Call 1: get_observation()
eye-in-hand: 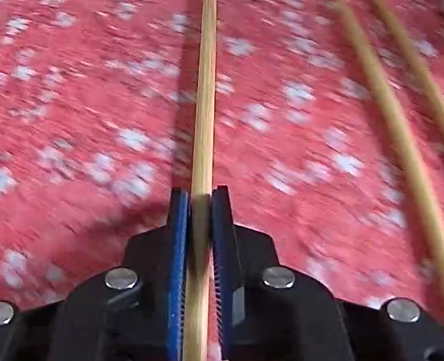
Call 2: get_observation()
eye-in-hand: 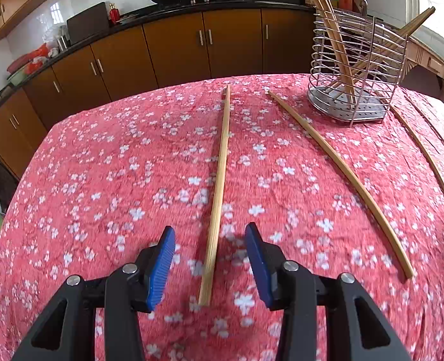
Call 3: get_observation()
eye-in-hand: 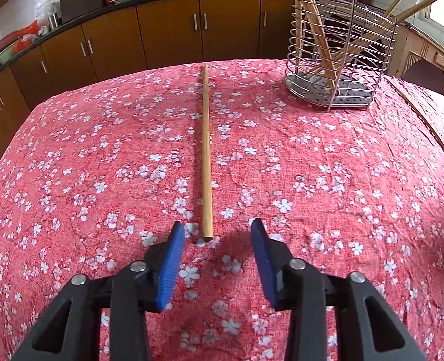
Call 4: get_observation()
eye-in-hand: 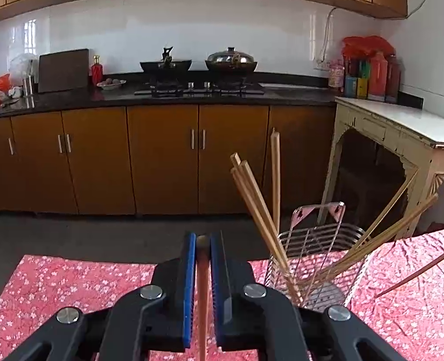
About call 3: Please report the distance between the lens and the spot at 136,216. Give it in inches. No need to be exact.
approx. 5 inches
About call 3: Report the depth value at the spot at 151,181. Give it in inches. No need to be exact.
approx. 6 inches
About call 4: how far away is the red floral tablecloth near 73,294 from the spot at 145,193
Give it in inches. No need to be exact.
approx. 46 inches
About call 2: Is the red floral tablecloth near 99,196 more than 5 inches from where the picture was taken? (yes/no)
yes
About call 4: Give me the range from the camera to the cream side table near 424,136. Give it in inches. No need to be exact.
approx. 28 inches
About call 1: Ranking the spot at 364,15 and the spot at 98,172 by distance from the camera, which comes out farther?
the spot at 364,15
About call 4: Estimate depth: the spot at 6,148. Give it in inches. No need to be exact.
approx. 49 inches
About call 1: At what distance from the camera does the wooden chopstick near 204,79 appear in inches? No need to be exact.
approx. 6 inches
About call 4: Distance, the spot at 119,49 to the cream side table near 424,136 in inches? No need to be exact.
approx. 71 inches
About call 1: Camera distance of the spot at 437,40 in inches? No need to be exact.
approx. 7 inches
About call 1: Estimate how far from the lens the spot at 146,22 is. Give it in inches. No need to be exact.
approx. 7 inches
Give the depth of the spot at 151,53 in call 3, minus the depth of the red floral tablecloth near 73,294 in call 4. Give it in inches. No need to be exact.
28 inches
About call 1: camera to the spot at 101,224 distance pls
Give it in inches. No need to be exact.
approx. 5 inches
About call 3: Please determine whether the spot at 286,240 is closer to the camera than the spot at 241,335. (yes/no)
no
